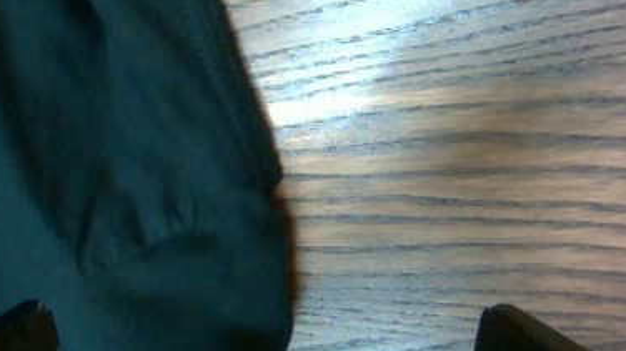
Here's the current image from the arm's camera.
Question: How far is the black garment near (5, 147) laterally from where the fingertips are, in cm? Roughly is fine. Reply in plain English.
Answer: The arm's lateral step to align the jaws with the black garment near (5, 147) is 9 centimetres left.

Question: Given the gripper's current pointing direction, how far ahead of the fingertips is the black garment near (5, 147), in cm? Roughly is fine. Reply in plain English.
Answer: Ignoring sideways offset, the black garment near (5, 147) is ahead of the fingertips along the gripper's pointing direction by 9 centimetres.

